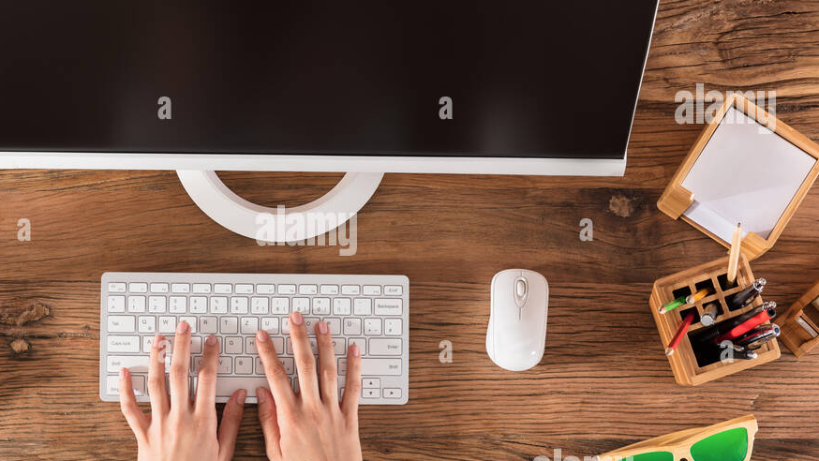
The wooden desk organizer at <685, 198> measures 4.7 in across.
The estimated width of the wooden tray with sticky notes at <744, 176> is 4.4 in.
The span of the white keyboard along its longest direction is 10.9 in.
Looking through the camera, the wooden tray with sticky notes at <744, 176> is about 33.2 in away.
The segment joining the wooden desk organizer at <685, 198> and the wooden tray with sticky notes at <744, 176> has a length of 2.2 in.
